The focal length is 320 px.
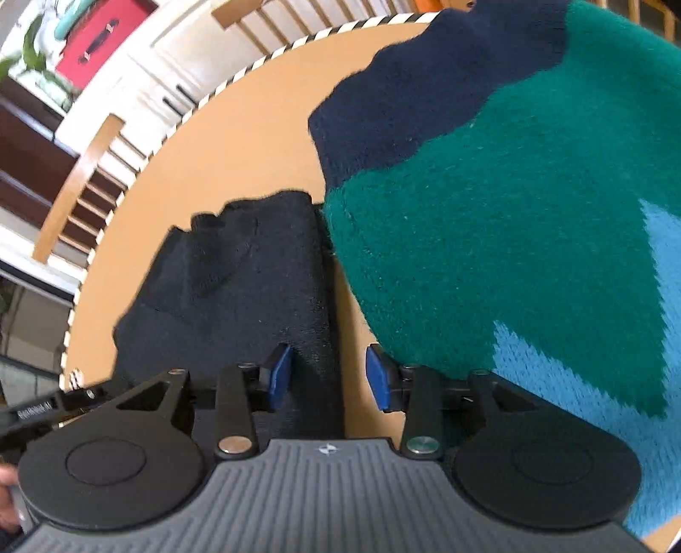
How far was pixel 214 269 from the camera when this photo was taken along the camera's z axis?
7.62 inches

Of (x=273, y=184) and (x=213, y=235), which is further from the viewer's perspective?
(x=273, y=184)

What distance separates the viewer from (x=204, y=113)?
0.506m

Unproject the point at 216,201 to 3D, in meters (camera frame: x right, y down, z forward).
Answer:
(-0.141, -0.101, 0.345)

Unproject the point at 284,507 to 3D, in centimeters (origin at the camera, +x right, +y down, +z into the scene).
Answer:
(-0.8, 3.5, 4.2)

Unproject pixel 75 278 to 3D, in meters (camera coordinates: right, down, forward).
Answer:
(-1.852, -0.072, 1.704)

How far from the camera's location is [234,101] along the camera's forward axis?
457 mm

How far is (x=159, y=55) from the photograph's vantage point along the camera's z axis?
73.5 centimetres

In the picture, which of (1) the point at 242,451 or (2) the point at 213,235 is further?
(2) the point at 213,235

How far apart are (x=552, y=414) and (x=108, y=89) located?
131.5 centimetres

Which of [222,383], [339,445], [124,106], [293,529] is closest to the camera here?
[293,529]

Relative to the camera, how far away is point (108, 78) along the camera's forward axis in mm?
707

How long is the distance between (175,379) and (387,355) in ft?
0.265

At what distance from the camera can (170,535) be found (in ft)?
0.104

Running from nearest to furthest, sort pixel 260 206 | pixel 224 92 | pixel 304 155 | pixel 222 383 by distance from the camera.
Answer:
pixel 222 383
pixel 260 206
pixel 304 155
pixel 224 92

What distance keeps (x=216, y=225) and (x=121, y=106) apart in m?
1.115

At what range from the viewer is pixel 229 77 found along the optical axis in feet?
2.997

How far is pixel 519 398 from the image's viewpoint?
7.1 cm

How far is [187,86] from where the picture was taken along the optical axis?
881 millimetres

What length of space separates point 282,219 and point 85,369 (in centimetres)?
47.6

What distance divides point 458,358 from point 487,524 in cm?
8.2

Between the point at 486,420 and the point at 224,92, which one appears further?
the point at 224,92

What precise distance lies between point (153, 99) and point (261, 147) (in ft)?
3.034
